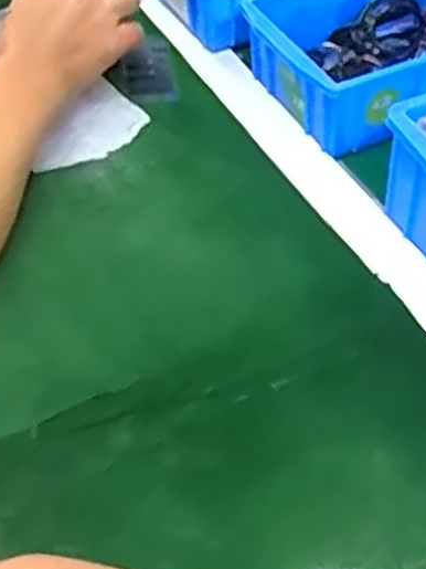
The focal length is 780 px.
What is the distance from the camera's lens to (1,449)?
411 mm

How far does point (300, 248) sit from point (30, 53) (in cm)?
22.7

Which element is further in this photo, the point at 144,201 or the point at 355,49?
the point at 355,49

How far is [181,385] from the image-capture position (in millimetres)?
435

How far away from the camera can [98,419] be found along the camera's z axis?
0.421 meters

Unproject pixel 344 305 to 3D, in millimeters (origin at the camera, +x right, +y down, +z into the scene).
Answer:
(81, 13, 477)

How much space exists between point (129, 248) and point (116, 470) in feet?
0.499

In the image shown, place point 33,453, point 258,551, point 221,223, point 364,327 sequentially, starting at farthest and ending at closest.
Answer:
1. point 221,223
2. point 364,327
3. point 33,453
4. point 258,551

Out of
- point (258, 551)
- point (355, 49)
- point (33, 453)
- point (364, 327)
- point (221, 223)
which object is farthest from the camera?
point (355, 49)

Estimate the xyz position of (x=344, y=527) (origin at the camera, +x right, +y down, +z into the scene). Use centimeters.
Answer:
(6.5, 12.0, 37.2)

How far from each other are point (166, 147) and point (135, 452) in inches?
9.93

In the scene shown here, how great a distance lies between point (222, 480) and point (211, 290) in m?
0.134

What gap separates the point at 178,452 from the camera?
16.08 inches

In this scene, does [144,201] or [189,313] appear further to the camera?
[144,201]

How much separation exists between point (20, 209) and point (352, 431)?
272 millimetres

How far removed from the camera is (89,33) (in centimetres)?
58.7

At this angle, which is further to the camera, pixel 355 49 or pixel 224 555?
pixel 355 49

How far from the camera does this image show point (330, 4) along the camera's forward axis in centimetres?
64.5

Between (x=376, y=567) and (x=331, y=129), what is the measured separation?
31.4cm

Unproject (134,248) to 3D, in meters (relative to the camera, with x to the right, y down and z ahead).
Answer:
(-0.048, -0.021, 0.499)

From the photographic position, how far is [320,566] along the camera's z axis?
0.359 metres

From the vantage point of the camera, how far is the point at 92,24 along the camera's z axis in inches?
23.09

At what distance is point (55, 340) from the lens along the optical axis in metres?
0.451
